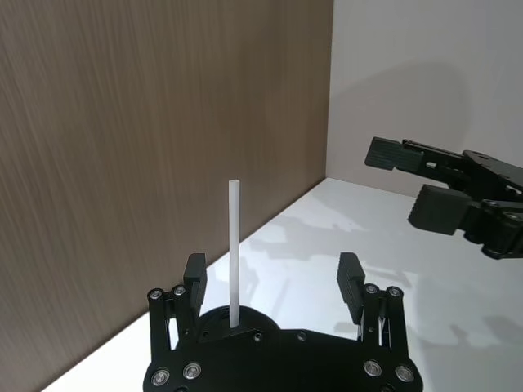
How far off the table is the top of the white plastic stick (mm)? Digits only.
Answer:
203
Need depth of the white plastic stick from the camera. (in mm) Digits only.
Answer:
243
